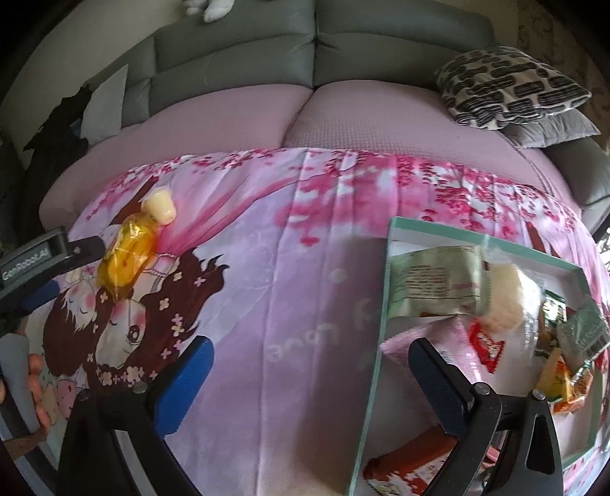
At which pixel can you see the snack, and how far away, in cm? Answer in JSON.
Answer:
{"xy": [126, 255], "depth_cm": 19.0}

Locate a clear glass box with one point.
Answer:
(400, 398)

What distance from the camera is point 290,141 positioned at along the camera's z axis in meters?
0.394

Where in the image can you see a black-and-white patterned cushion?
[506,87]

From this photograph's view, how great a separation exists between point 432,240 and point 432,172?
141 mm

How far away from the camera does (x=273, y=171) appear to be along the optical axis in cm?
28.2

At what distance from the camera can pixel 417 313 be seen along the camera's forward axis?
15.3 cm

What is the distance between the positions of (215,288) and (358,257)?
0.131 m

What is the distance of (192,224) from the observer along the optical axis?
0.246 metres

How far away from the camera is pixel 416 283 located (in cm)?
15.6

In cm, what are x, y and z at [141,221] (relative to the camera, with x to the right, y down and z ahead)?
(-18.6, -5.3, 20.8)

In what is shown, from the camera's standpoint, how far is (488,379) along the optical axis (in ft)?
0.428

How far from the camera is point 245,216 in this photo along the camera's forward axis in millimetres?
243

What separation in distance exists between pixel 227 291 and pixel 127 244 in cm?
12.7

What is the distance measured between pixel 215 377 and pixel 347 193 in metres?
0.224

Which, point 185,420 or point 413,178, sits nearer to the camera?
point 185,420

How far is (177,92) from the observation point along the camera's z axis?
66.2 centimetres

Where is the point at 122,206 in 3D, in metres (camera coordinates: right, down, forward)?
(-0.301, -0.101, 0.280)

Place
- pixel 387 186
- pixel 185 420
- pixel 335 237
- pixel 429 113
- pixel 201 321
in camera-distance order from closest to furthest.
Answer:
pixel 185 420, pixel 201 321, pixel 335 237, pixel 387 186, pixel 429 113

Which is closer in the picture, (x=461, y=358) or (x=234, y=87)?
(x=461, y=358)
